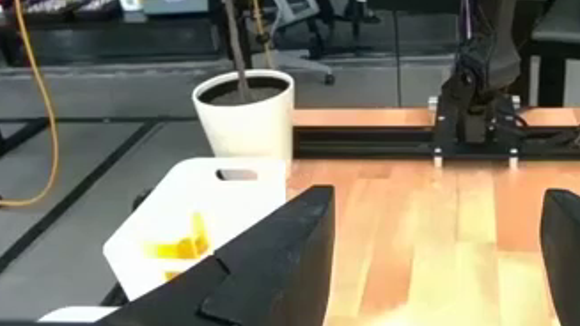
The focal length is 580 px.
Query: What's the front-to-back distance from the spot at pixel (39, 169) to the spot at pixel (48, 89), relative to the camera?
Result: In this image, the spot at pixel (48, 89) is behind the spot at pixel (39, 169) by roughly 97 cm.
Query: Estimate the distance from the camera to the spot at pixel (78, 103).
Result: The range from the camera to the spot at pixel (78, 103) is 359 cm.
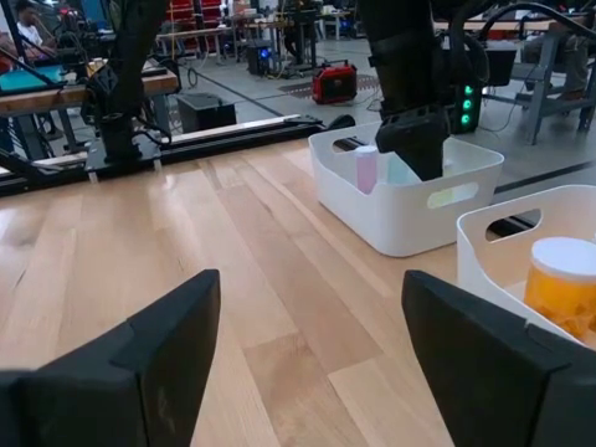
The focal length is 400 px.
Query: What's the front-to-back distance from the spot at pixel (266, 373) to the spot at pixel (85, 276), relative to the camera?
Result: In this image, the spot at pixel (85, 276) is behind the spot at pixel (266, 373) by roughly 12 cm.
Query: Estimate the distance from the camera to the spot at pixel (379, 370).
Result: The range from the camera to the spot at pixel (379, 370) is 29 cm.
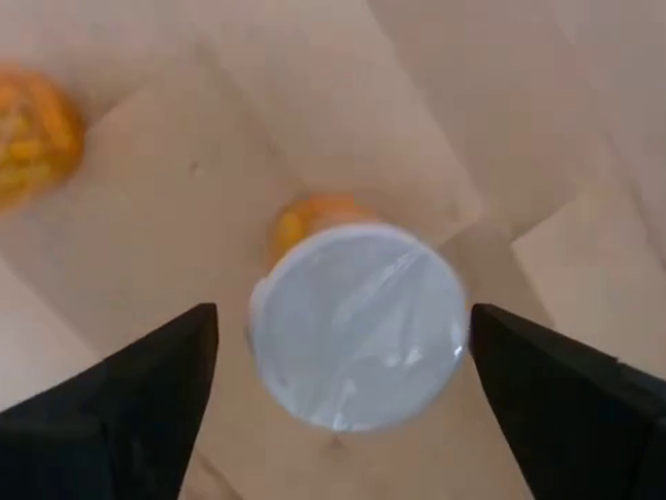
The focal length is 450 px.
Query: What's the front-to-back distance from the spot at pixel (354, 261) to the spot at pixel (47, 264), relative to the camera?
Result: In this image, the spot at pixel (47, 264) is behind the spot at pixel (354, 261) by roughly 5 cm.
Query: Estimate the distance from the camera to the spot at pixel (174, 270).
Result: The range from the camera to the spot at pixel (174, 270) is 15 cm.
